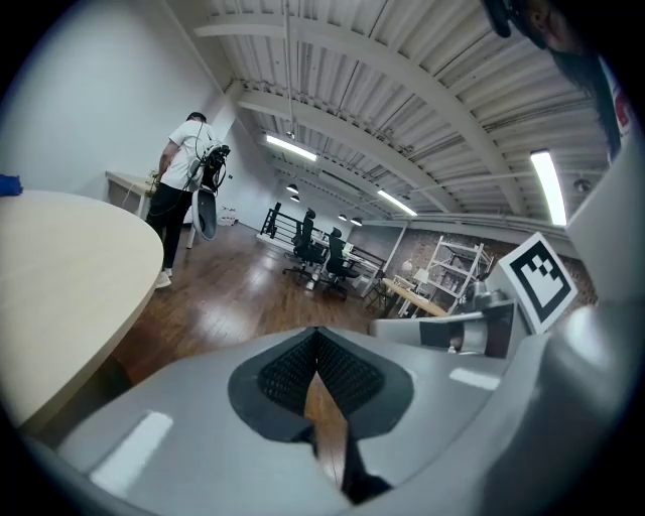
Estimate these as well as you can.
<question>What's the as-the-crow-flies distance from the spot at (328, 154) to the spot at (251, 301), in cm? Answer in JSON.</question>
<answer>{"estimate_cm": 346.6}</answer>
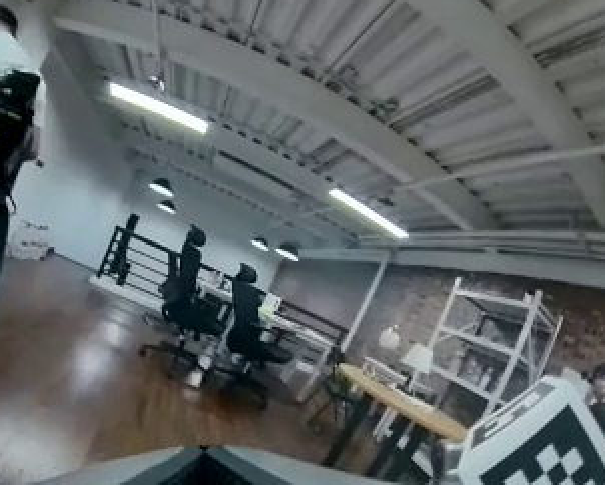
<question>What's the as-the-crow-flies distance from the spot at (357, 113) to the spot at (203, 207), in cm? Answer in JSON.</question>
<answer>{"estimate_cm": 275.9}</answer>
